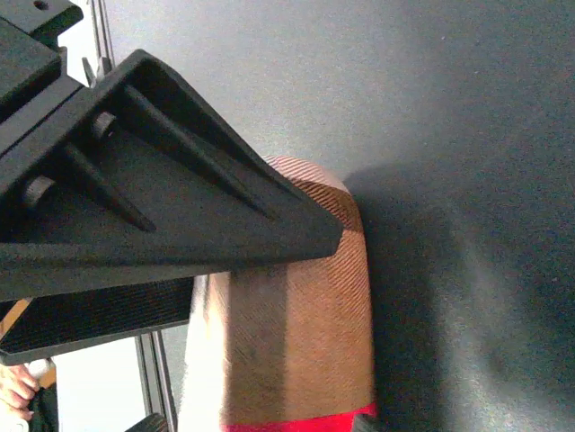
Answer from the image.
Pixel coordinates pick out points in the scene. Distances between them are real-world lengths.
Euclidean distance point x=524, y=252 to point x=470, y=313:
25 mm.
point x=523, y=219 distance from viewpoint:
117 mm.
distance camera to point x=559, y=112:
111 mm.
